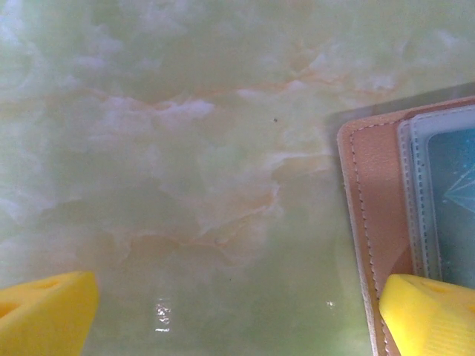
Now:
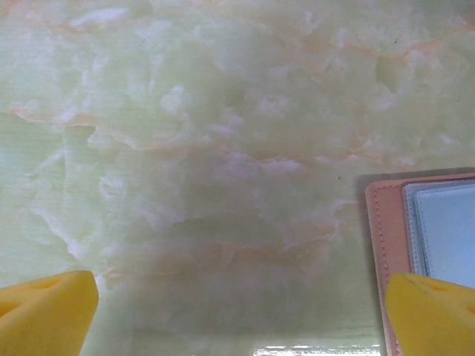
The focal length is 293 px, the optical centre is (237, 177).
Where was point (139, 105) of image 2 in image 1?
out of view
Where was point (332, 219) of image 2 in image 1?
[267, 183]
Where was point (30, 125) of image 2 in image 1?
out of view
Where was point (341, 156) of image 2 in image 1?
[277, 84]
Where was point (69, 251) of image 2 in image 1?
out of view
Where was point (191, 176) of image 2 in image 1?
[55, 140]
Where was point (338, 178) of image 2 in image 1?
[275, 120]
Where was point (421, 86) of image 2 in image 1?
out of view
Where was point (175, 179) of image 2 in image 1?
[33, 147]
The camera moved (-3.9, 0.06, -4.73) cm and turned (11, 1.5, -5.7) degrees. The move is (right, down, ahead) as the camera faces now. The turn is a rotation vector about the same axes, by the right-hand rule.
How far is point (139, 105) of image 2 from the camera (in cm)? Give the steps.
In image 1: out of view, so can't triangulate
Depth ~ 14.7 cm
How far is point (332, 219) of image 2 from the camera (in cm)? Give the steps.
In image 1: (267, 183)
Lens distortion: small
Corrected for the turn = (267, 183) rotated by (-11, -1.5, 5.7) degrees = (256, 243)
Parallax in x = 256 - 332 = -76 px
Pixels from centre = 256 - 237 = 19 px
Depth = (focal length * move right - pixels from centre * move ahead) / parallax = (293 * (-3.9) - 19 * (-4.73)) / (-76) = (-1142.7 - (-89.87)) / (-76) = -1052.83 / (-76) = 13.9 cm
